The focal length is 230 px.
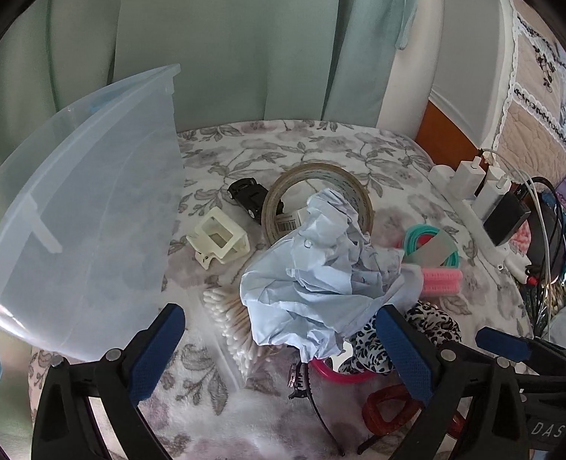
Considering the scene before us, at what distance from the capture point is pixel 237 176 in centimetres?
30.4

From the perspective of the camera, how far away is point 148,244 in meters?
0.175

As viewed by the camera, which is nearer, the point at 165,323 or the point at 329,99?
the point at 165,323

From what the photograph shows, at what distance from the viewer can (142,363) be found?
6.1 cm

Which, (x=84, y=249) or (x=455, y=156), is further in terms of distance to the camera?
(x=455, y=156)

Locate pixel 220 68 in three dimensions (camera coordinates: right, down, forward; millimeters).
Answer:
(-99, -266, 298)

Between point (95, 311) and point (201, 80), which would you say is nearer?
point (95, 311)

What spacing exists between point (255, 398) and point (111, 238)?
148 millimetres

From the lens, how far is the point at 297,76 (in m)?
0.321

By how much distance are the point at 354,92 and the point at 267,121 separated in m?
0.176

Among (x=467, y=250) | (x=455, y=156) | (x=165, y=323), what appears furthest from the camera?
(x=455, y=156)

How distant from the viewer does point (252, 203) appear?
9.36 inches

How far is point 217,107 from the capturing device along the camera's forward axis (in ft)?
1.185

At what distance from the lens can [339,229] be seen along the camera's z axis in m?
0.111

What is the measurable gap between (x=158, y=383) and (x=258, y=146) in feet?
1.149

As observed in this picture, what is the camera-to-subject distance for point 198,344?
0.525 ft

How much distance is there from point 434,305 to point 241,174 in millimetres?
283

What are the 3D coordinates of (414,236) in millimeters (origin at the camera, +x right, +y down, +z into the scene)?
(134, 5, 207)

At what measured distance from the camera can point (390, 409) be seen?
0.124m

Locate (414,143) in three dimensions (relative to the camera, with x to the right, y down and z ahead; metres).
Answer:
(0.278, -0.185, 0.404)

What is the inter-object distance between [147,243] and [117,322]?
7.9cm

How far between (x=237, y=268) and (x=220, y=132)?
293mm

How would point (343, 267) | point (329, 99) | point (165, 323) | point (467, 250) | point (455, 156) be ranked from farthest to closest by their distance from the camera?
point (329, 99) > point (455, 156) > point (467, 250) > point (343, 267) > point (165, 323)
